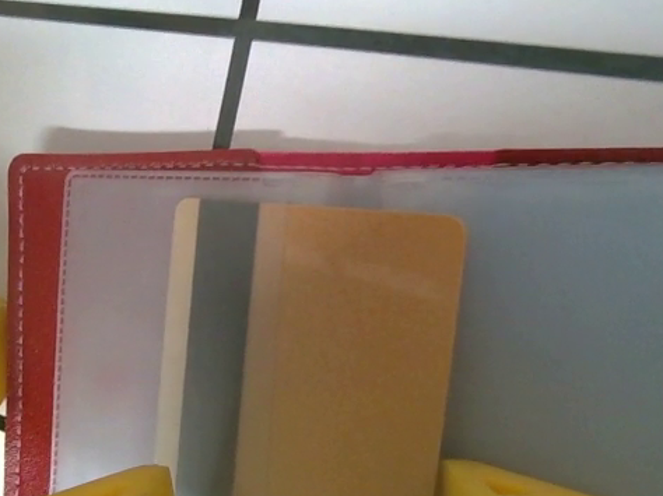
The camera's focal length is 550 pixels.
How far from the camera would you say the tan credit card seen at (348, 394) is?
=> 91mm
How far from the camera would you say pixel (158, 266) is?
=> 110mm
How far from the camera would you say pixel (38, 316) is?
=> 115mm
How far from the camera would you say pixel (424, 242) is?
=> 90mm
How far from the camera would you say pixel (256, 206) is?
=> 99mm
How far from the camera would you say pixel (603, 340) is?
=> 87mm
